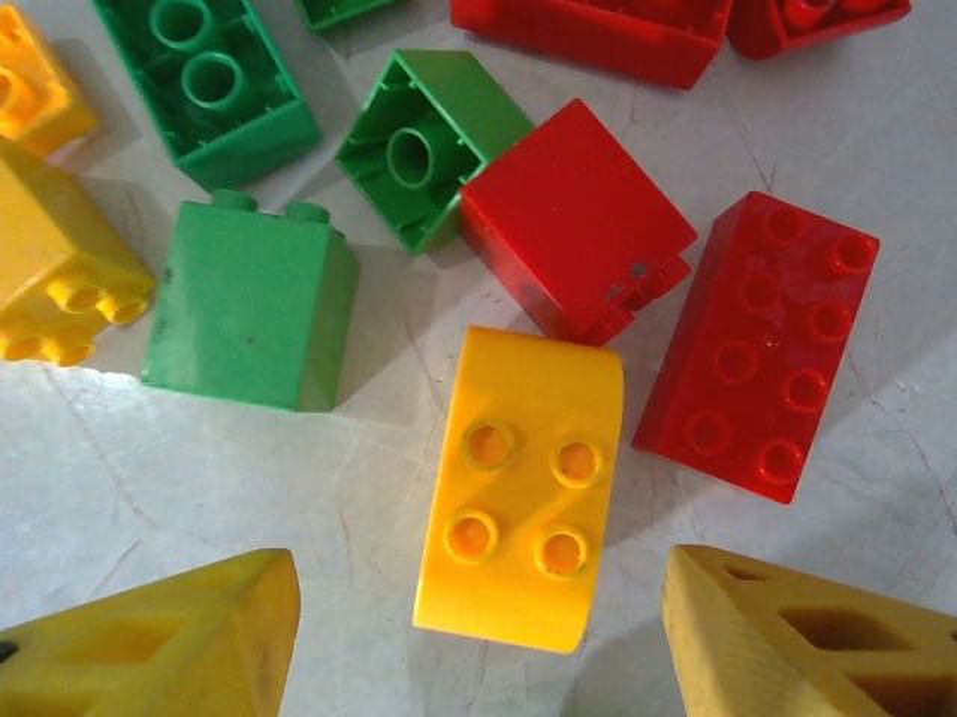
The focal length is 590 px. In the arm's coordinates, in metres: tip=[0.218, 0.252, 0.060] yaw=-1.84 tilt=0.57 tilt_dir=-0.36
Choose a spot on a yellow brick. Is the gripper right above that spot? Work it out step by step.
Yellow brick: pixel (527, 469)
Going straight down, the gripper lands at: (477, 567)
Offset right in the picture ≈ 0.009 m
Offset up in the picture ≈ 0.016 m
Picture right, in the arm's axes = (cos(yaw), sin(yaw)) = (cos(-1.84), sin(-1.84)) = (-0.266, -0.964)
Picture up, in the arm's axes = (-sin(yaw), cos(yaw)) = (0.964, -0.266)
Move = offset right × picture right + offset up × picture up = 0.009 × (-0.266, -0.964) + 0.016 × (0.964, -0.266) = (0.013, -0.013) m
New position = tip + move = (0.218, 0.252) + (0.013, -0.013) = (0.231, 0.239) m
Length of the move = √(0.013² + (-0.013)²) = 0.018 m
Lined up (within 0.02 m)? 0.018 < 0.02, so yes
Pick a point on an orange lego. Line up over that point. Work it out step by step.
Orange lego: pixel (45, 111)
Going straight down, the gripper lands at: (477, 567)
Offset right in the picture ≈ -0.099 m
Offset up in the picture ≈ 0.100 m
Picture right, in the arm's axes = (cos(yaw), sin(yaw)) = (cos(-1.84), sin(-1.84)) = (-0.266, -0.964)
Picture up, in the arm's axes = (-sin(yaw), cos(yaw)) = (0.964, -0.266)
Move = offset right × picture right + offset up × picture up = -0.099 × (-0.266, -0.964) + 0.100 × (0.964, -0.266) = (0.123, 0.069) m
New position = tip + move = (0.218, 0.252) + (0.123, 0.069) = (0.341, 0.321) m
Length of the move = √(0.123² + 0.069²) = 0.141 m
Already lined up (within 0.02 m)? 0.141 ≥ 0.02, so no
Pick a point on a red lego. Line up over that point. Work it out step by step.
Red lego: pixel (739, 396)
Going straight down, the gripper lands at: (477, 567)
Offset right in the picture ≈ 0.057 m
Offset up in the picture ≈ 0.029 m
Picture right, in the arm's axes = (cos(yaw), sin(yaw)) = (cos(-1.84), sin(-1.84)) = (-0.266, -0.964)
Picture up, in the arm's axes = (-sin(yaw), cos(yaw)) = (0.964, -0.266)
Move = offset right × picture right + offset up × picture up = 0.057 × (-0.266, -0.964) + 0.029 × (0.964, -0.266) = (0.013, -0.063) m
New position = tip + move = (0.218, 0.252) + (0.013, -0.063) = (0.231, 0.189) m
Length of the move = √(0.013² + (-0.063)²) = 0.064 m
Already lined up (within 0.02 m)? 0.064 ≥ 0.02, so no
